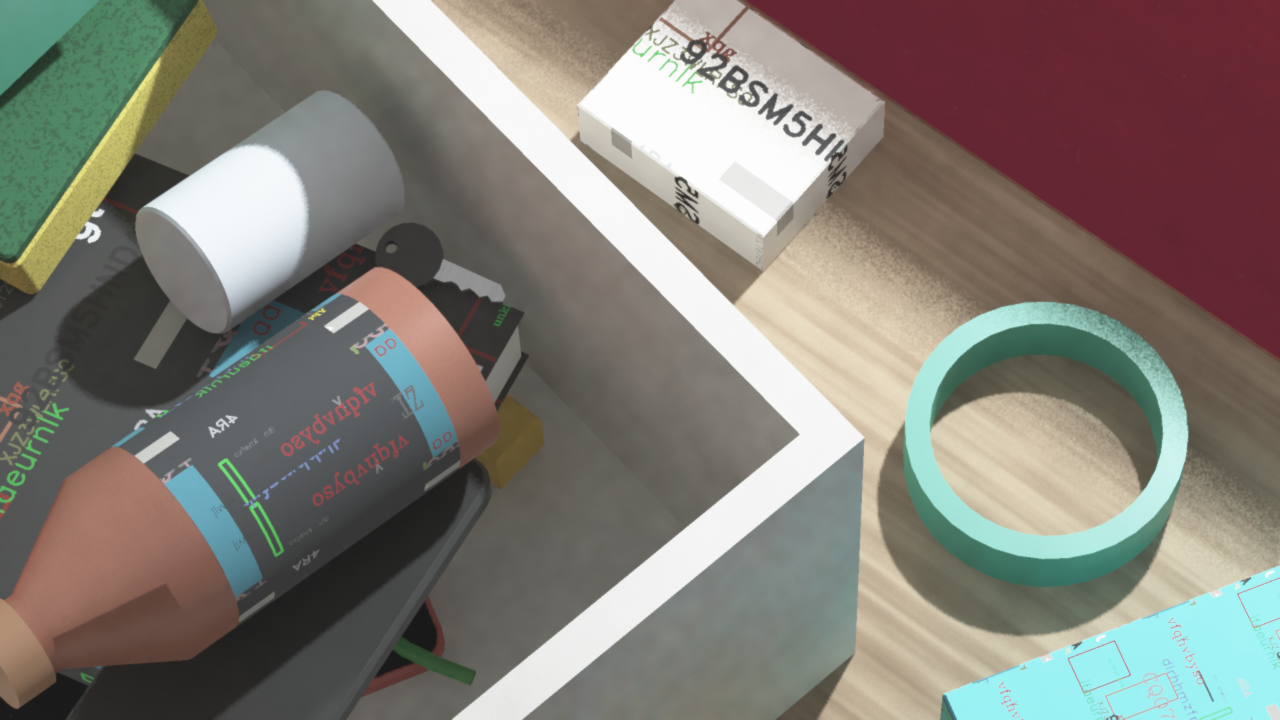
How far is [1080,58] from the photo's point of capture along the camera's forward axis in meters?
1.724

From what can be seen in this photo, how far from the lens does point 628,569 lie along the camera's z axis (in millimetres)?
1408

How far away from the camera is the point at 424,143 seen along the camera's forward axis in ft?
4.485

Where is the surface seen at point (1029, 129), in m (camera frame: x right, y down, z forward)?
(0.163, -0.097, 1.805)

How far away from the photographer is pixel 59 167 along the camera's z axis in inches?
52.77

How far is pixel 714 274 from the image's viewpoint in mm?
1457

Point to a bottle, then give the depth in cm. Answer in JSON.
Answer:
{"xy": [247, 486], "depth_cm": 124.0}

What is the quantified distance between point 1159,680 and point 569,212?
231 mm

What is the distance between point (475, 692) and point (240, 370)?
17.7 centimetres

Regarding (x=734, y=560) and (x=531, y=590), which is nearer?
(x=734, y=560)

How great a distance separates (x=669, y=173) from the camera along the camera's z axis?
4.745ft

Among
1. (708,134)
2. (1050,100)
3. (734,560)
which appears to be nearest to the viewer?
(734,560)

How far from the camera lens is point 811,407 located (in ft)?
4.094

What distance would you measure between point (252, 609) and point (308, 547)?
0.025 m

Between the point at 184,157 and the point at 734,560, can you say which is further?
the point at 184,157

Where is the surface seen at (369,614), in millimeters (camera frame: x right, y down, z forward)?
(-81, 76, 1289)

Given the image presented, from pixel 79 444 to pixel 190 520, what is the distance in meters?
0.112

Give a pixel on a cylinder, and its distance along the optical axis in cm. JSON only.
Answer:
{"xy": [270, 211], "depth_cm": 132.7}

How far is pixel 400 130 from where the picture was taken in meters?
1.380
